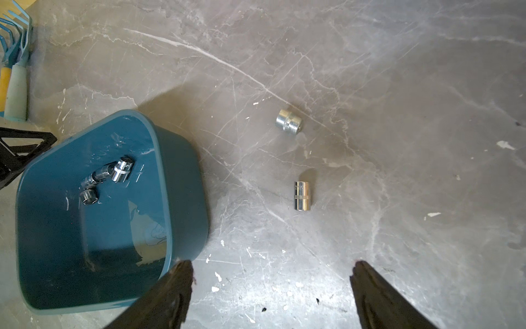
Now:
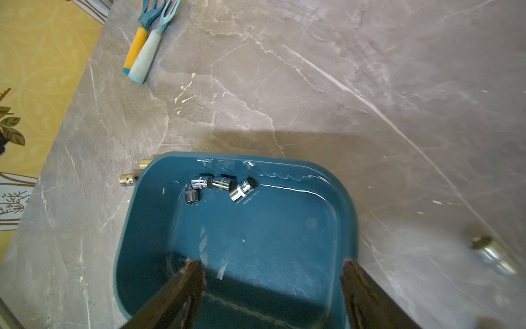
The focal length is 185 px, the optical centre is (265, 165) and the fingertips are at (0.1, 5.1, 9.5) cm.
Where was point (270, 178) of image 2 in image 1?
[138, 147]
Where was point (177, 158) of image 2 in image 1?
[46, 163]
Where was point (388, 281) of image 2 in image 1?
[241, 182]
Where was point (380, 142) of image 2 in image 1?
[210, 76]
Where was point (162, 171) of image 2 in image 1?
[43, 182]
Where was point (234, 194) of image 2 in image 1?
[115, 175]
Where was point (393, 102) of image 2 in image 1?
[211, 38]
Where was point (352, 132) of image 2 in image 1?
[190, 78]
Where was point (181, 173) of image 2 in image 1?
[72, 180]
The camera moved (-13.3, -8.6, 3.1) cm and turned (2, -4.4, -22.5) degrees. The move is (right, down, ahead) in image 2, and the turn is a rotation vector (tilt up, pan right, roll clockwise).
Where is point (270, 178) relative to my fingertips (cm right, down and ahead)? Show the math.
Match in image 1: (138, 147)
Lens distortion: small
Corrected for the turn = (138, 147) rotated by (-2, 4.4, 22.5) degrees = (173, 112)
Shift in x = 173 - 270 = -97 px
Pixels from centre = 173 - 265 = -92 px
Depth = (focal length * move right - pixels from centre * move ahead) / shift = (185 * (-13.3) - (-92) * 3.1) / (-97) = (-2460.5 - (-285.2)) / (-97) = -2175.3 / (-97) = 22.4 cm
Right of the camera = (x - centre x) * depth / focal length = (270 - 265) * 22.4 / 185 = 0.6 cm
Down from the camera = (y - centre y) * depth / focal length = (178 - 165) * 22.4 / 185 = 1.6 cm
Offset = (right, down, depth) - fingertips = (0.6, 1.6, 22.4) - (0.1, 5.1, 9.5) = (0.5, -3.5, 12.9) cm
Between the fingers? no
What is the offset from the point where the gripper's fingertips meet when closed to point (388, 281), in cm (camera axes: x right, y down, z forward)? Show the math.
Match in image 1: (241, 182)
Lens distortion: small
Corrected for the turn = (241, 182) rotated by (-2, 4.4, 22.5) degrees = (249, 181)
Shift in x = 249 - 388 = -139 px
Pixels from centre = 249 - 265 = -16 px
Depth = (focal length * move right - pixels from centre * move ahead) / shift = (185 * (-13.3) - (-16) * 3.1) / (-139) = (-2460.5 - (-49.6)) / (-139) = -2410.9 / (-139) = 17.3 cm
Right of the camera ~ 11.5 cm
Down from the camera ~ 10.2 cm
Offset = (right, down, depth) - fingertips = (11.5, 10.2, 17.3) - (0.1, 5.1, 9.5) = (11.4, 5.1, 7.8) cm
Between the fingers? no
